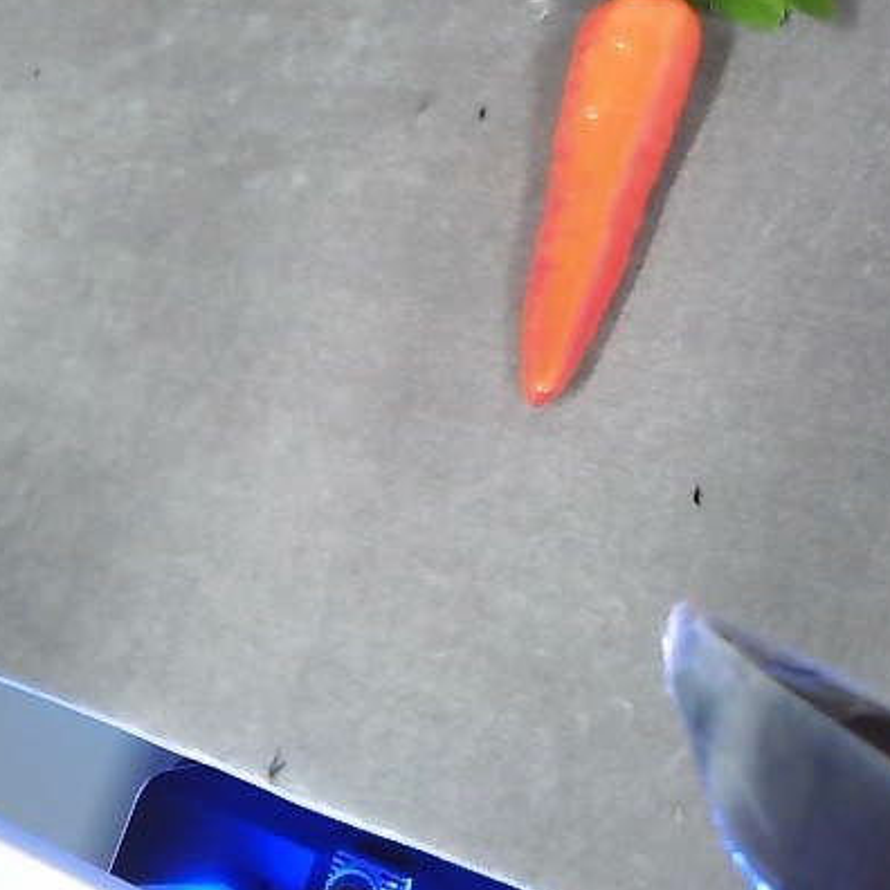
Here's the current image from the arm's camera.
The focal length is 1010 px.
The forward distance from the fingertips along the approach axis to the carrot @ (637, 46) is 23.4 cm.
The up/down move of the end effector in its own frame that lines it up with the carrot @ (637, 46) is 7.1 cm up.
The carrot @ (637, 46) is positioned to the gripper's right.
